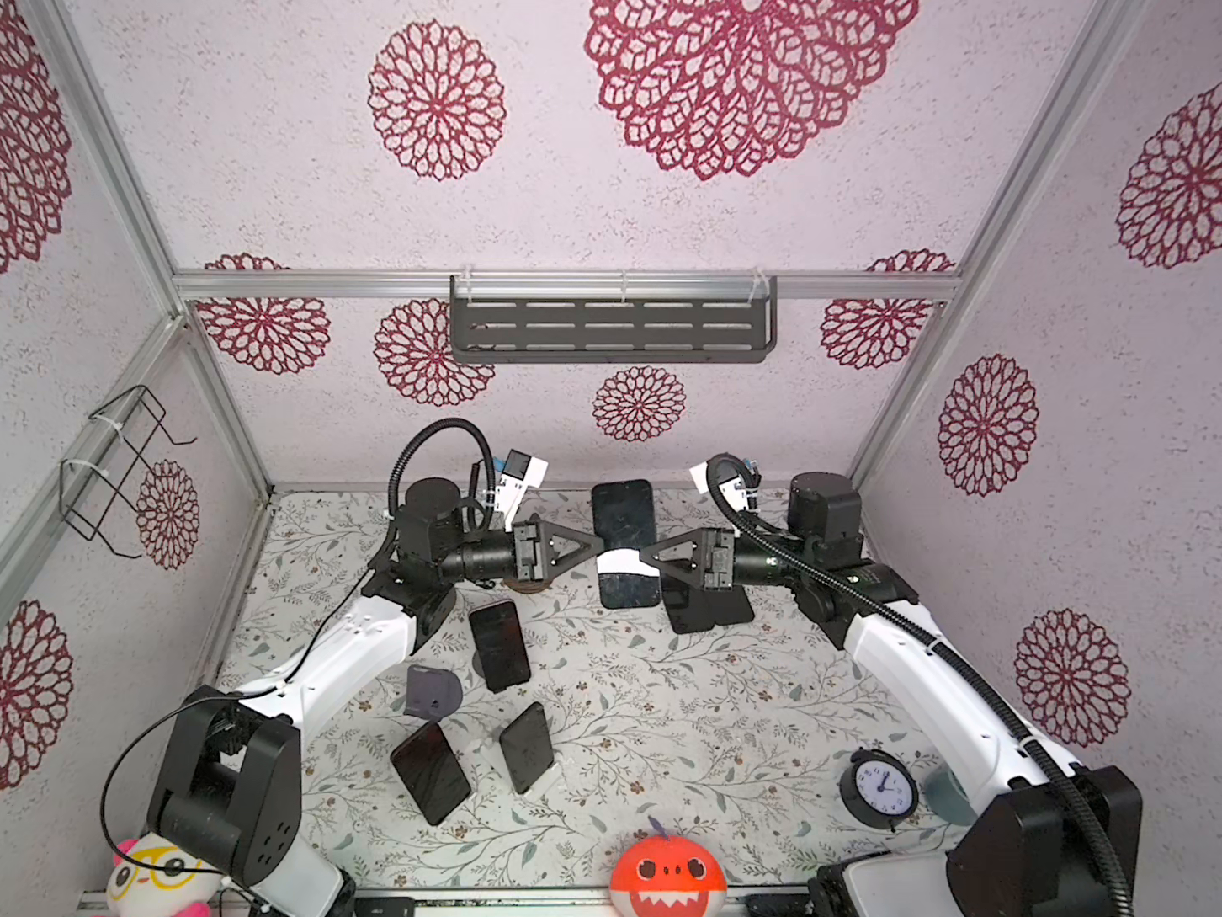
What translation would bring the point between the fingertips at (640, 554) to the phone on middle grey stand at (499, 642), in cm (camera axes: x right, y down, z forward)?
-17.1, 12.9, 18.6
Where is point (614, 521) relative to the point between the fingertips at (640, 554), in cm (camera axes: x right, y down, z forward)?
-2.8, -3.8, 0.5
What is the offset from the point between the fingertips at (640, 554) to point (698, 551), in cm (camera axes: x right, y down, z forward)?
5.9, -0.3, -3.4
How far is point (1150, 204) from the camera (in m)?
0.69
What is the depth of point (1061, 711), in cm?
80.8
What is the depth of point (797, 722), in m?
0.93
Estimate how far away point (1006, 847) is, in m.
0.42
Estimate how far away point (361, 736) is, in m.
0.92
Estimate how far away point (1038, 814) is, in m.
0.41
